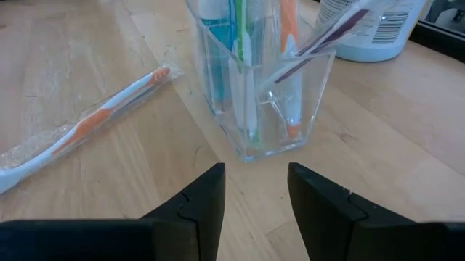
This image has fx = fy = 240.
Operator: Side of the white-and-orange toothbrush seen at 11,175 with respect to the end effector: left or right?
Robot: left
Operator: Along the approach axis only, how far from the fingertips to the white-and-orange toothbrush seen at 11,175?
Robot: around 0.04 m
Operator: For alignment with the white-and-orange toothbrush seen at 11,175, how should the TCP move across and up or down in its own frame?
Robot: left by 0.16 m; down by 0.03 m
